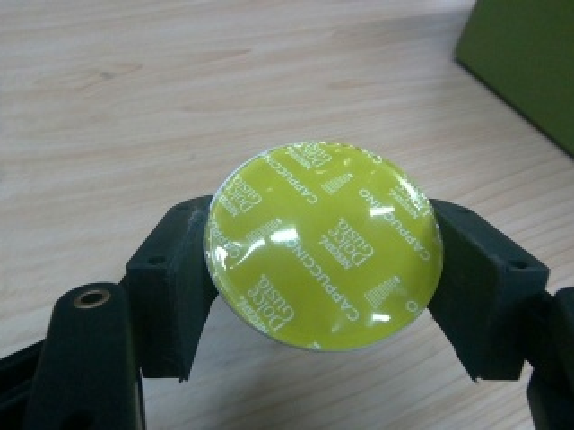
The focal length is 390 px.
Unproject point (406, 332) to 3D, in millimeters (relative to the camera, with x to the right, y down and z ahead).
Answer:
(46, 46, 151)

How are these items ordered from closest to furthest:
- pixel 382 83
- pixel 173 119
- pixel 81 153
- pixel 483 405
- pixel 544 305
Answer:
pixel 544 305 < pixel 483 405 < pixel 81 153 < pixel 173 119 < pixel 382 83

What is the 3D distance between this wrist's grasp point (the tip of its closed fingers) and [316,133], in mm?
117

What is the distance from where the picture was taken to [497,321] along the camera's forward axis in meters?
0.071

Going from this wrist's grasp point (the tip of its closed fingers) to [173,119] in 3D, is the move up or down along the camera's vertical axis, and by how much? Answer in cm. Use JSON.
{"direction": "up", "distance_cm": 6.1}

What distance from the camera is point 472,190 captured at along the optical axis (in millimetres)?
200

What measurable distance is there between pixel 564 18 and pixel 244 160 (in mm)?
181

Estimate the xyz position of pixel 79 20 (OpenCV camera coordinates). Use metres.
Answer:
(-0.147, -0.138, 0.272)

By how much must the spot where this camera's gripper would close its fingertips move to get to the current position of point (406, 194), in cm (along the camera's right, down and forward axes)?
(1.8, -1.2, -2.9)

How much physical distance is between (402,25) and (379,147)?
0.479 feet

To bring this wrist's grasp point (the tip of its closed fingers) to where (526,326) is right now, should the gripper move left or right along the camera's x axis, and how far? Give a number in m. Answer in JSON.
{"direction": "right", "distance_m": 0.036}

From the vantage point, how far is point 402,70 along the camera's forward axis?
0.263 m

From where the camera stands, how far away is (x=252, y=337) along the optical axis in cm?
14.6

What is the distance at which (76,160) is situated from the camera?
0.191 metres

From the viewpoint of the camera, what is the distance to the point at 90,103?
21.8cm

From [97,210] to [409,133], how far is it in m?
0.169

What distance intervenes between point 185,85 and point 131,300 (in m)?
0.193

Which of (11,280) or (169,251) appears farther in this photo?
(11,280)

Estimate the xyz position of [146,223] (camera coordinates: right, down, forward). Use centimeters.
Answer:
(-6.2, 0.4, 17.2)

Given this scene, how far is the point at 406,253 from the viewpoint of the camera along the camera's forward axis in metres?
0.079

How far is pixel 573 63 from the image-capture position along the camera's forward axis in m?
0.204

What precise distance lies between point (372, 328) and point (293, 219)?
0.026m

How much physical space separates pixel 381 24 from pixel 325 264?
283mm

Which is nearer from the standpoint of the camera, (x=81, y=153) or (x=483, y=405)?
(x=483, y=405)

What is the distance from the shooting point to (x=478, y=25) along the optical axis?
24.8 cm

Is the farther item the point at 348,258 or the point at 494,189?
the point at 494,189

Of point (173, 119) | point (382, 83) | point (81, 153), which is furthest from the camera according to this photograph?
point (382, 83)
